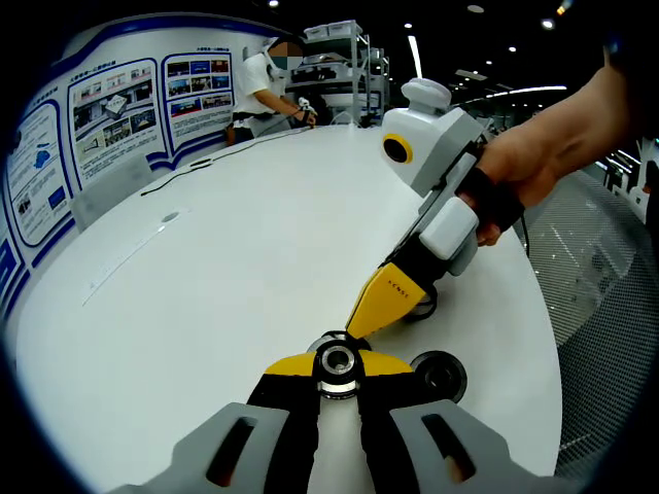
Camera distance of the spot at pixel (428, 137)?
about 0.125 meters
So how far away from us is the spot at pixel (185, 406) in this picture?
about 0.100 meters
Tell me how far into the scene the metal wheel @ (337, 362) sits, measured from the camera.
about 0.129 meters
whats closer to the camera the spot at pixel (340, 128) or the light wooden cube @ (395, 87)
No light wooden cube in view, so I can't say.
